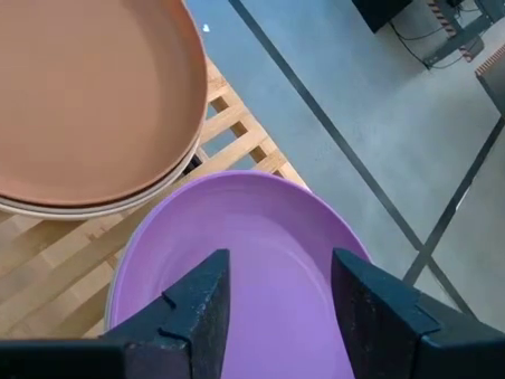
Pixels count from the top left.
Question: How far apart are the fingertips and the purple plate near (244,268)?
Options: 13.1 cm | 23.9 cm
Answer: 13.1 cm

